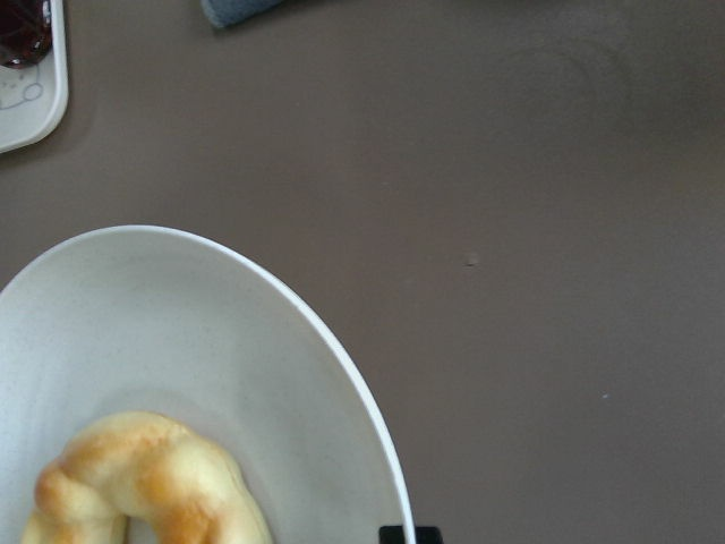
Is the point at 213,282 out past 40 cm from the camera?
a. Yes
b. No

b

